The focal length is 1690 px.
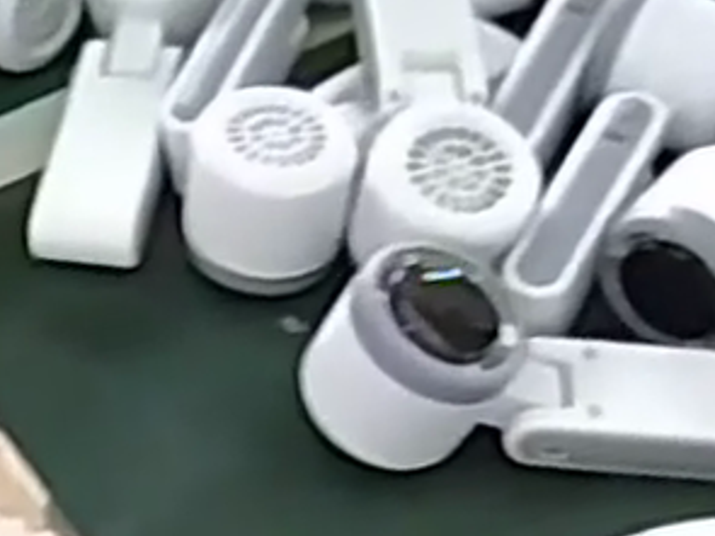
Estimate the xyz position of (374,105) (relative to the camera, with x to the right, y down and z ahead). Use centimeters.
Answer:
(0.6, -5.8, 61.4)

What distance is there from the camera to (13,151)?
656 millimetres

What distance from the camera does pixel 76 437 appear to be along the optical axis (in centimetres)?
56.8

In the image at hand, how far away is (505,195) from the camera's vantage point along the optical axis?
0.583m

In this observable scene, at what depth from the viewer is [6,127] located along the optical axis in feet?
2.185

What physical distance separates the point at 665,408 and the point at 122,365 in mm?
185

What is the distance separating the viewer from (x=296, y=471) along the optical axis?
560mm

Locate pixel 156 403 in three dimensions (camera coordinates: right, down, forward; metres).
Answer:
(-0.069, 0.047, 0.581)

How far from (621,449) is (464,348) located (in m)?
0.062

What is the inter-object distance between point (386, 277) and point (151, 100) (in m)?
0.147

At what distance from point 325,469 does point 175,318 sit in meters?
0.089

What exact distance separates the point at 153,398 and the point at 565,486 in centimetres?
14.2

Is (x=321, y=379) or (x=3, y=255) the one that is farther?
(x=3, y=255)

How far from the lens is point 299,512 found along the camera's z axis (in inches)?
21.69

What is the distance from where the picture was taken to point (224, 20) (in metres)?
0.658

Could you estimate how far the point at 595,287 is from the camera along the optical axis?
0.609 meters

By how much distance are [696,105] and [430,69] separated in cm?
10.0

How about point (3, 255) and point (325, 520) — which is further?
point (3, 255)

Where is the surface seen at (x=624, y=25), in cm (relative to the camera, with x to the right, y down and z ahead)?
(9.7, -8.9, 64.7)

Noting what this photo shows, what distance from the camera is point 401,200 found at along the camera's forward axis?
1.879 feet
